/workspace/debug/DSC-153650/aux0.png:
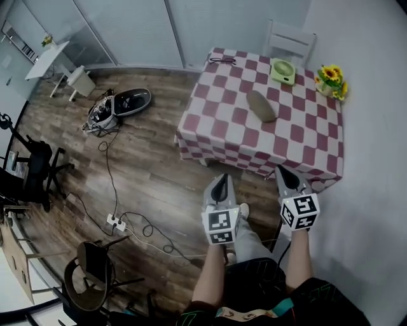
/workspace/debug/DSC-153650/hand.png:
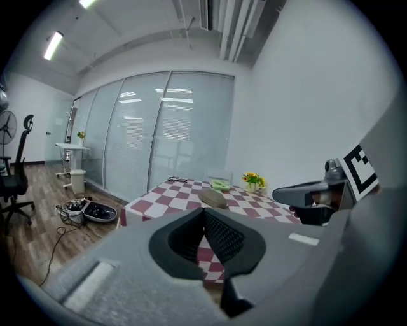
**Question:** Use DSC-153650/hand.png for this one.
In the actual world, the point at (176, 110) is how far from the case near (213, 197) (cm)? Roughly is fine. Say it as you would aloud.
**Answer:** one hundred thirty-five centimetres

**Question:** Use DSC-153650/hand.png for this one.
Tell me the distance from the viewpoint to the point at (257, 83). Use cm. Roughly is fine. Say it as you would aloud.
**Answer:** one hundred two centimetres

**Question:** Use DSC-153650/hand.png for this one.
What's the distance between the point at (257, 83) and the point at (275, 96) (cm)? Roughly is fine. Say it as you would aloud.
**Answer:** sixty-two centimetres

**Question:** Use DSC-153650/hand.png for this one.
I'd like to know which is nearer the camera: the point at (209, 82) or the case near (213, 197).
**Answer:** the case near (213, 197)

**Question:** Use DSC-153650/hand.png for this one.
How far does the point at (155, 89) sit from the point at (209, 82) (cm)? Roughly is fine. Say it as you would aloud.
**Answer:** eighty-seven centimetres

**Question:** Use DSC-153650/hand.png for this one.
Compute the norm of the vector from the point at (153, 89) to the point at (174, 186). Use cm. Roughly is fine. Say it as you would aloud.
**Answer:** one hundred sixty-seven centimetres

